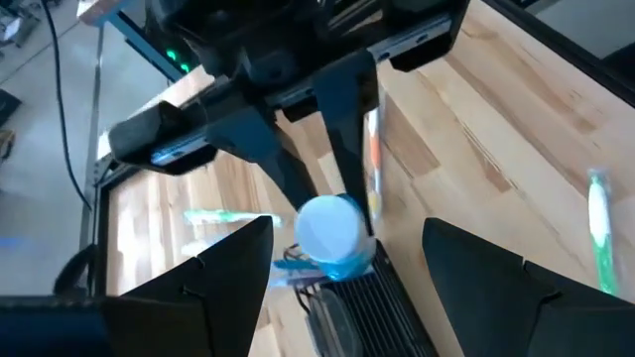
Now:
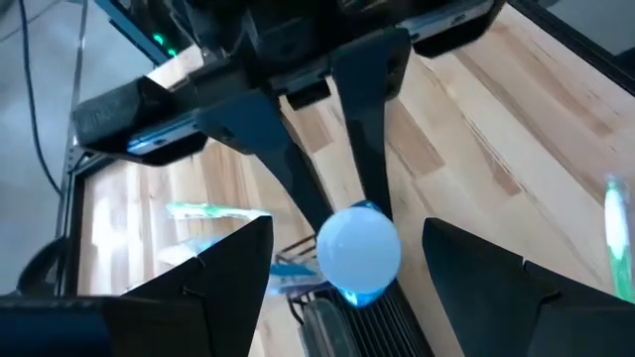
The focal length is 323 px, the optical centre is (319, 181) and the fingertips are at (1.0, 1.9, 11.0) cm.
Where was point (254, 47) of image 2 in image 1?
[248, 74]
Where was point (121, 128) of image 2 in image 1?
[146, 143]
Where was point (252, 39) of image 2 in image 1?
[246, 68]
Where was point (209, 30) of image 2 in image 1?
[214, 63]
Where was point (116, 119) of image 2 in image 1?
[143, 136]
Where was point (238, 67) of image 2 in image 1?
[237, 90]
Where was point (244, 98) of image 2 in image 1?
[243, 114]
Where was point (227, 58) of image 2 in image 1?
[229, 82]
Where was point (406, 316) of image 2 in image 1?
[405, 305]
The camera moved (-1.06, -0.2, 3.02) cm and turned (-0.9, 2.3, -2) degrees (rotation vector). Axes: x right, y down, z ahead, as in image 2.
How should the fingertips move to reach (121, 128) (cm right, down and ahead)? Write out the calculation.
Match in image 1: (146, 143)
Lens distortion: small
Corrected for the turn = (146, 143) rotated by (0.9, -2.3, 2) degrees = (130, 131)
Shift in x = 130 - 121 = 9 px, too small to triangulate
Depth by eye: about 12.0 cm
Right of the camera = (x - centre x) * depth / focal length = (121 - 319) * 12.0 / 323 = -7.4 cm
Down from the camera = (y - centre y) * depth / focal length = (128 - 181) * 12.0 / 323 = -2.0 cm
Offset = (right, down, depth) - fingertips = (-7.4, -2.0, 12.0) - (1.0, 1.9, 11.0) = (-8.4, -3.9, 1.0) cm
Between the fingers? no
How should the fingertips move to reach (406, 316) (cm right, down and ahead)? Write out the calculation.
Match in image 1: (405, 305)
Lens distortion: small
Corrected for the turn = (405, 305) rotated by (0.9, -2.3, 2) degrees = (387, 301)
Shift in x = 387 - 406 = -19 px
Pixels from centre = 387 - 319 = 68 px
Depth = (focal length * move right - pixels from centre * move ahead) / shift = (323 * (-1.06) - 68 * 3.02) / (-19) = (-342.38 - 205.36) / (-19) = -547.74 / (-19) = 28.8 cm
Right of the camera: about 7.8 cm
Down from the camera: about 12.2 cm
Offset = (right, down, depth) - fingertips = (7.8, 12.2, 28.8) - (1.0, 1.9, 11.0) = (6.8, 10.3, 17.8) cm
Between the fingers? no
